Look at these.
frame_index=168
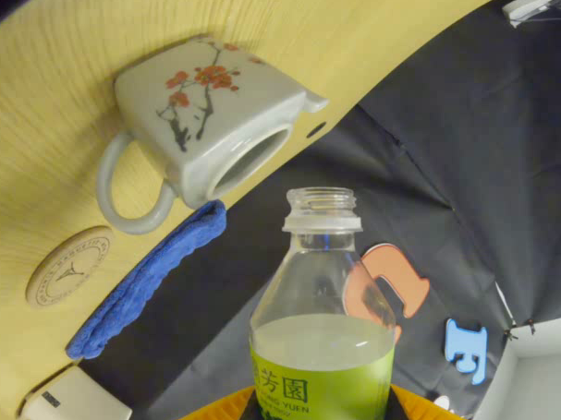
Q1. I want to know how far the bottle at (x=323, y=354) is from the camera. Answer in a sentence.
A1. Relative to the camera, the bottle at (x=323, y=354) sits at a depth of 8.9 cm.

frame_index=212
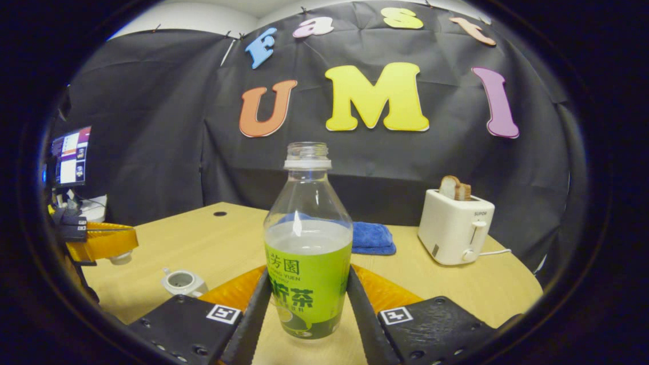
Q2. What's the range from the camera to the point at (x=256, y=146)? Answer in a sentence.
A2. The range from the camera to the point at (x=256, y=146) is 83.4 cm.

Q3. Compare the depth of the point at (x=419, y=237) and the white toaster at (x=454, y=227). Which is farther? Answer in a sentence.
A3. Looking at the point at (x=419, y=237) and the white toaster at (x=454, y=227), the one further back is the point at (x=419, y=237).

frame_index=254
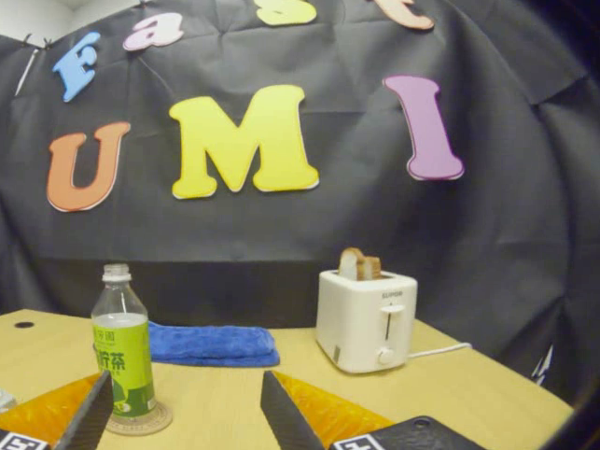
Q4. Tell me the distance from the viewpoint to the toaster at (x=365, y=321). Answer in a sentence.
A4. The toaster at (x=365, y=321) sits 42.5 cm from the camera.

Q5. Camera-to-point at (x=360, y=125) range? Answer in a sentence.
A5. The point at (x=360, y=125) appears at a camera distance of 74.7 cm.

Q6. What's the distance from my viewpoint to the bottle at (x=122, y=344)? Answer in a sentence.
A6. The bottle at (x=122, y=344) sits 22.8 cm from the camera.

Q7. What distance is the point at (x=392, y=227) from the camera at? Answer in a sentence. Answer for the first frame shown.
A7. Measured from the camera, the point at (x=392, y=227) is 74.0 cm away.

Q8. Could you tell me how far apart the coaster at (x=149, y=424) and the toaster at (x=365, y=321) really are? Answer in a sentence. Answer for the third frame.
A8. The coaster at (x=149, y=424) and the toaster at (x=365, y=321) are 32.2 cm apart.

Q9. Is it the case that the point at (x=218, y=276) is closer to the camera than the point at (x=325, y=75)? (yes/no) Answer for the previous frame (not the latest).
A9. yes

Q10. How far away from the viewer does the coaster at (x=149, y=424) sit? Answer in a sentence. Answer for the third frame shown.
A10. The range from the camera to the coaster at (x=149, y=424) is 22.9 cm.

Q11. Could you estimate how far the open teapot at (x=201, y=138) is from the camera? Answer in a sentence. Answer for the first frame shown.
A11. The z-distance from the camera to the open teapot at (x=201, y=138) is 9.6 cm.

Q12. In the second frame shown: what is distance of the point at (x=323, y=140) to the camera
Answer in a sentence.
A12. The point at (x=323, y=140) has a depth from the camera of 71.0 cm.

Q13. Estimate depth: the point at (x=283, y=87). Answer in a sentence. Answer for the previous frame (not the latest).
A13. The camera is separated from the point at (x=283, y=87) by 77.4 cm.

